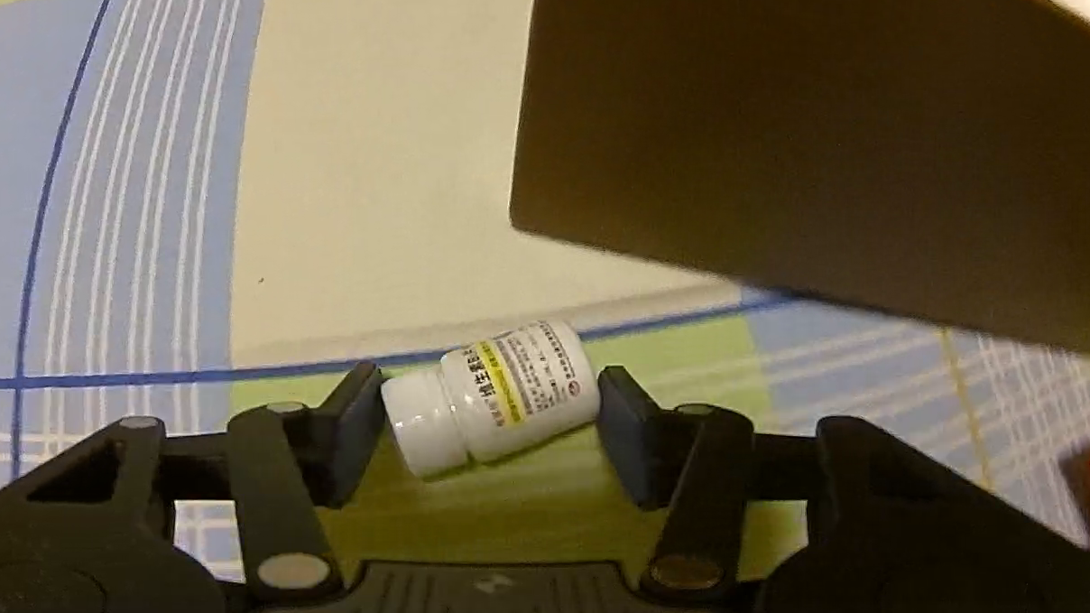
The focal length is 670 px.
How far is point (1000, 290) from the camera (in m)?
0.149
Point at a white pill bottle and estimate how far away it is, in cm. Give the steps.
Location: (516, 389)
Edges: (393, 432), (589, 365)
Apparent span = sqrt((589 - 393)^2 + (432 - 365)^2) = 207 px
Physical span: about 4.3 cm
Depth = focal length * physical span / apparent span = 670 * 4.3 / 207 = 13.9 cm
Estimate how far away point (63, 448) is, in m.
0.150
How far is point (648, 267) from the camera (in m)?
0.186
